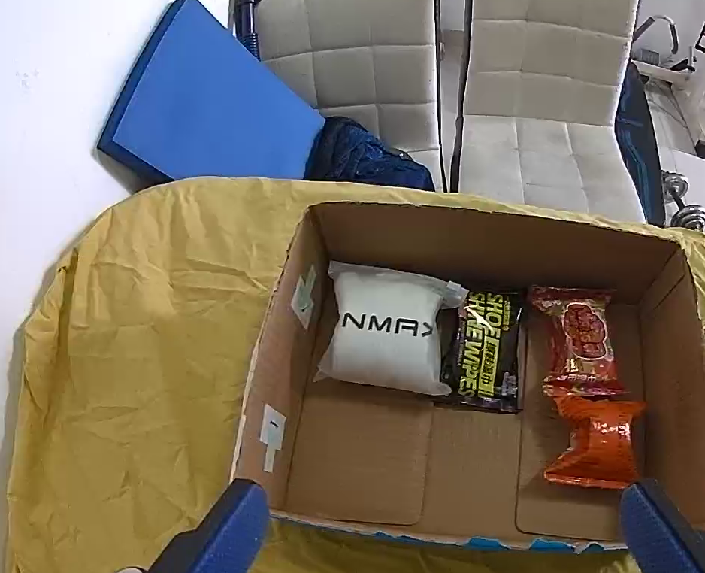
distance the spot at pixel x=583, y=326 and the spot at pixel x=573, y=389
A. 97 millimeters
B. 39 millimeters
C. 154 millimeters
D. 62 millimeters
D
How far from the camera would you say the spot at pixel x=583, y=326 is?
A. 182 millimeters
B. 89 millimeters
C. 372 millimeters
C
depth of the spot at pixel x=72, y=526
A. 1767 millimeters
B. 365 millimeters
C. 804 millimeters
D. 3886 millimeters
B
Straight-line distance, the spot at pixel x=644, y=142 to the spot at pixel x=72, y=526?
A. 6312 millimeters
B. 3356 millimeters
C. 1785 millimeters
C
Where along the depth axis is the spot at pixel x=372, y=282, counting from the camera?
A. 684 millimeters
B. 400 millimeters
B
